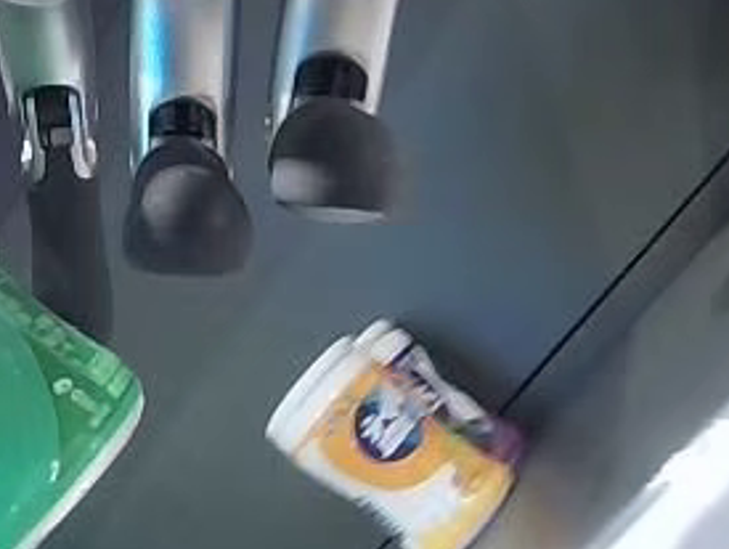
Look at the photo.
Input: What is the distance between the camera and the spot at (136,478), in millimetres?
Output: 431 mm
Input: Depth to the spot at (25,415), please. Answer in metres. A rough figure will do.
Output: 0.10 m
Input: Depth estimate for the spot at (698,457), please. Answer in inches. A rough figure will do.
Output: 6 in
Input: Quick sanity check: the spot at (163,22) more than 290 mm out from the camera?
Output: nope
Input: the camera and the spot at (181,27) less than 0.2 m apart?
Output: yep
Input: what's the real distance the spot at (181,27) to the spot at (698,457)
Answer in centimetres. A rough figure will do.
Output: 11 cm
